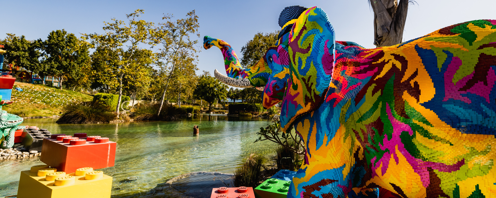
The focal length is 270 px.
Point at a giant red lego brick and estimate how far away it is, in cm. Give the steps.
Pixel: (77, 155)
Edge pixels: (41, 155), (115, 155)
Span in pixels = 115 - 41 = 74 px
Actual span: about 75.0 cm
Depth = focal length * actual span / span in pixels = 270 * 75.0 / 74 = 273.6 cm
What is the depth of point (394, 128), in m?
1.772
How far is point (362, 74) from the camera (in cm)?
191.6
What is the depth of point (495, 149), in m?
1.542
